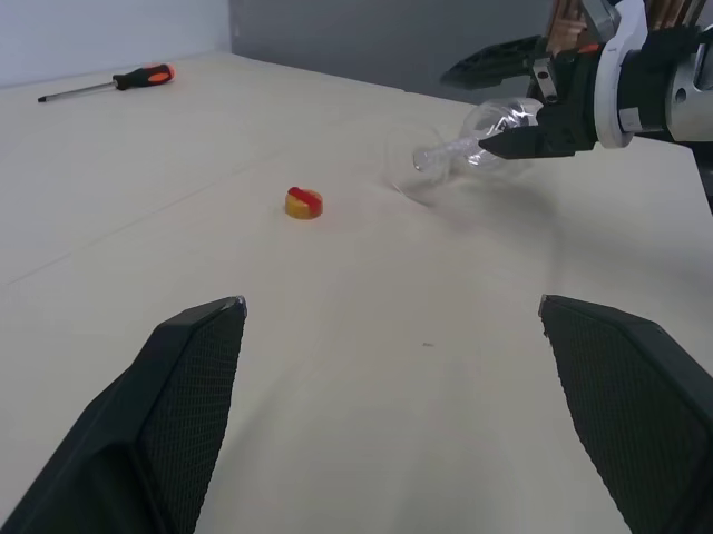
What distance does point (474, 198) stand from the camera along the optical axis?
1.267ft

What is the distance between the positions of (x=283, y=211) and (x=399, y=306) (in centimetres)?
13.5

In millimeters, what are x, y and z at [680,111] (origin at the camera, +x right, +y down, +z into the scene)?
(182, -91, 245)

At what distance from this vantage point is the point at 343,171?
41.4cm

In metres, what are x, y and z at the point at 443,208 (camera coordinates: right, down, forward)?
(0.072, -0.052, 0.367)

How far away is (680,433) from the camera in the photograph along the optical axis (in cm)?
6.1

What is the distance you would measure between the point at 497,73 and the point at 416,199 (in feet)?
0.376

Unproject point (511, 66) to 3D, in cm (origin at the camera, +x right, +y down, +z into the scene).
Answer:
(10.6, -14.2, 30.0)

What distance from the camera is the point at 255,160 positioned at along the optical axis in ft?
1.386

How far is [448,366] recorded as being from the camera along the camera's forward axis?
0.228m

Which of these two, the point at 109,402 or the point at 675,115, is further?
the point at 675,115

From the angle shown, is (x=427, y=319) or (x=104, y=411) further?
(x=427, y=319)

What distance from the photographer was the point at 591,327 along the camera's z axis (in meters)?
0.083

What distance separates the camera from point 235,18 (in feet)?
2.786

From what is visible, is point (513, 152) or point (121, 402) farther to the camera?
point (513, 152)

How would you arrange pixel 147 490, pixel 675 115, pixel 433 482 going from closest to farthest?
pixel 147 490
pixel 433 482
pixel 675 115

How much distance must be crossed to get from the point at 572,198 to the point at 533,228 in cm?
8.2

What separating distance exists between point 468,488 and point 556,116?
0.236 metres

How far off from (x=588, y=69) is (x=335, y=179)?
213 mm

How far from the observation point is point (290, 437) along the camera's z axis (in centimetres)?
18.6

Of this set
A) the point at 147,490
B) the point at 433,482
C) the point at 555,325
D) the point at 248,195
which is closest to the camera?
the point at 147,490

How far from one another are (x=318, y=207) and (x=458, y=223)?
0.112m

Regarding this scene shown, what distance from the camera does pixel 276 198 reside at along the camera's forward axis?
1.188 ft
